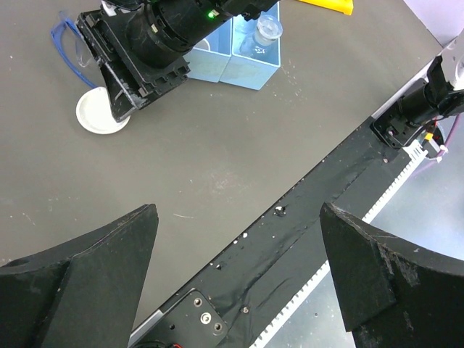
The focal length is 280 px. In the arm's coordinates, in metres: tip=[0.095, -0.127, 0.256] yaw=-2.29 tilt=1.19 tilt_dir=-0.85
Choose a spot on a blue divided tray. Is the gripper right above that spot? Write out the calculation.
Blue divided tray: at (206, 64)
Going straight down, the gripper lands at: (185, 241)
Error right in the picture: about 0.013 m
Error up in the picture: about 0.245 m
Picture right, in the arm's axes = (cos(yaw), sin(yaw)) = (cos(-2.29), sin(-2.29)) = (-0.659, -0.752)
Picture up, in the arm's axes = (-sin(yaw), cos(yaw)) = (0.752, -0.659)
Move = error right * picture right + error up * picture up = 0.013 * (-0.659, -0.752) + 0.245 * (0.752, -0.659) = (0.176, -0.171) m
New position = tip + move = (0.095, -0.127) + (0.176, -0.171) = (0.271, -0.298) m
Length of the move = sqrt(0.176^2 + (-0.171)^2) = 0.245 m
Lined up (within 0.02 m)? 0.245 >= 0.02, so no
